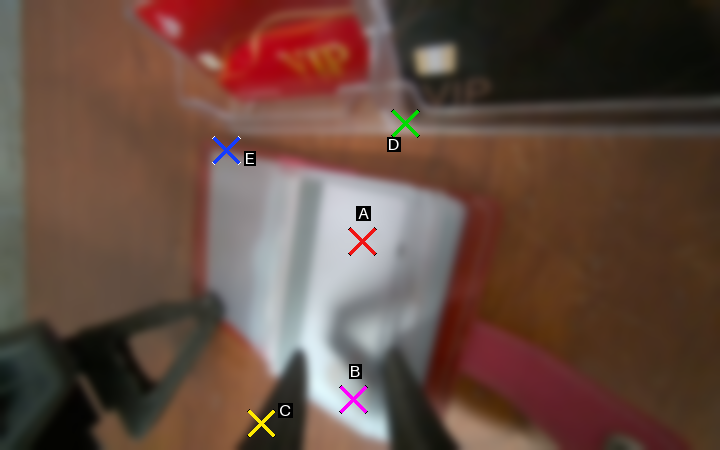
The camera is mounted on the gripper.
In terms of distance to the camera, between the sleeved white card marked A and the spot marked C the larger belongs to the sleeved white card marked A.
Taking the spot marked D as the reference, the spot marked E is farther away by 2.0 in.
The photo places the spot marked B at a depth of 4.0 in.
